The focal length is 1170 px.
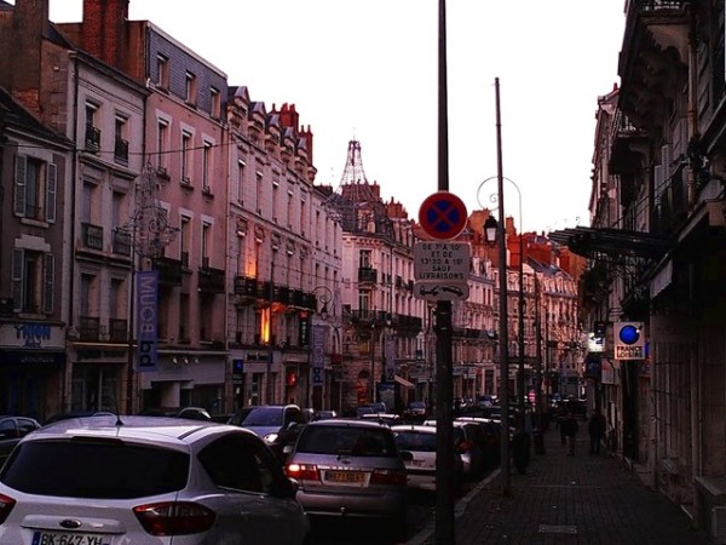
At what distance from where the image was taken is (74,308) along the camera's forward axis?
39474 mm

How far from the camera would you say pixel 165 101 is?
4710 centimetres

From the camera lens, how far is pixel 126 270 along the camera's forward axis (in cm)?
4316

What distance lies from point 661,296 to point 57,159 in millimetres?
26582

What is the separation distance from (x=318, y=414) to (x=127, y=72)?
15.4m

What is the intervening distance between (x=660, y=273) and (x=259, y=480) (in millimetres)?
7229

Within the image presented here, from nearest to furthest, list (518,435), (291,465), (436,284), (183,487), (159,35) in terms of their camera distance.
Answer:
(183,487) < (436,284) < (291,465) < (518,435) < (159,35)

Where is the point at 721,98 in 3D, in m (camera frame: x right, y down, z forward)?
(3.25, -1.57, 10.55)

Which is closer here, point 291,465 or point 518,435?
point 291,465

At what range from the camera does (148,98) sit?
149 ft

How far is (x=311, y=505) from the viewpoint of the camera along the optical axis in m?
15.9

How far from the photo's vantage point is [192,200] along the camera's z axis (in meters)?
49.8

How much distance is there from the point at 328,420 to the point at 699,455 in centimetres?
561

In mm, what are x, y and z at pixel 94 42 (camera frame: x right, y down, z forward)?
(-10618, -9084, 46193)

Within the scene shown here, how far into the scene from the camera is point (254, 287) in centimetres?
5588

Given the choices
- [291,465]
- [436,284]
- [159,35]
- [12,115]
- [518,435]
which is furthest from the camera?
[159,35]

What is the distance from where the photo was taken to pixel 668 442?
22763 mm

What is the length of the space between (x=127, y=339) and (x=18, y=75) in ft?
33.5

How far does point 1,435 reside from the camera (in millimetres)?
25613

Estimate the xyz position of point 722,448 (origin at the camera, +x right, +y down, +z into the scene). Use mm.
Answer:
(5345, 2614, 17310)

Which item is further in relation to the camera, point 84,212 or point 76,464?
point 84,212

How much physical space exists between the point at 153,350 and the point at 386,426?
22.5 meters

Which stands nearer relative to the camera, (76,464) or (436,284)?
(76,464)
